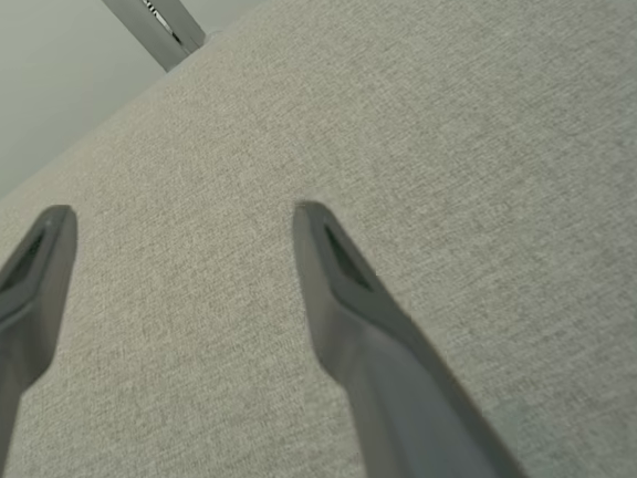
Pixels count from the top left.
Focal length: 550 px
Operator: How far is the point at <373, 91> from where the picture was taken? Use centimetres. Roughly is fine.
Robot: That's 26 cm.
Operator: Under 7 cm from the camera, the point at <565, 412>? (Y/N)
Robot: N
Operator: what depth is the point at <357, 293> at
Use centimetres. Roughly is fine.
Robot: Maybe 9 cm.
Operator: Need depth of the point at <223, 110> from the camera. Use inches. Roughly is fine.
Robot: Maybe 12 in.
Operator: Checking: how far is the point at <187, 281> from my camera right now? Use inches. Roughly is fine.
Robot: Looks like 10 in.
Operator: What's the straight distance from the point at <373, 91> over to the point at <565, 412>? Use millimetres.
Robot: That's roughly 148 mm.
